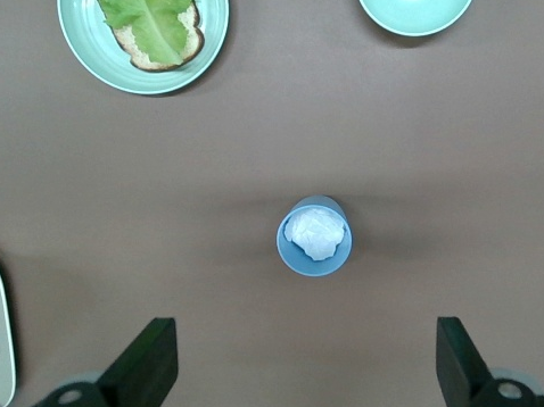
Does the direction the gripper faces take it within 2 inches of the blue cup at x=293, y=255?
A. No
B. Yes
A. No
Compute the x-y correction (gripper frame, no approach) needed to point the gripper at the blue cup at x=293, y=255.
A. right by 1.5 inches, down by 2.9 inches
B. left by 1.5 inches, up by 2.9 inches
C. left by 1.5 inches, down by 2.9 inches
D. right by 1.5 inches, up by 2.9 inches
C. left by 1.5 inches, down by 2.9 inches
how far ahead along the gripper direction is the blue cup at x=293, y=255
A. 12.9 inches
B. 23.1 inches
A. 12.9 inches
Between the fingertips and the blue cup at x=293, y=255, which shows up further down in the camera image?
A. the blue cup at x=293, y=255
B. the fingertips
B. the fingertips
